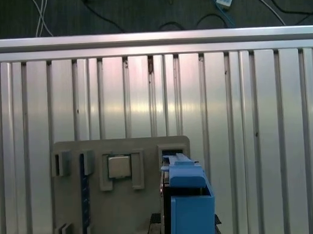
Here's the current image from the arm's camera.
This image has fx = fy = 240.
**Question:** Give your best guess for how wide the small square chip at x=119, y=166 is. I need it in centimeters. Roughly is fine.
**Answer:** 3 cm.

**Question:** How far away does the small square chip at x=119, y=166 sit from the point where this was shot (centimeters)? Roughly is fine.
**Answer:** 35 cm.

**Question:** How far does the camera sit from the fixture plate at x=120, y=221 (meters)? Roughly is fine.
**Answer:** 0.36 m.

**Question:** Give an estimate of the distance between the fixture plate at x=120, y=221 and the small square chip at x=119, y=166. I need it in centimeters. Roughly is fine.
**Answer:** 8 cm.

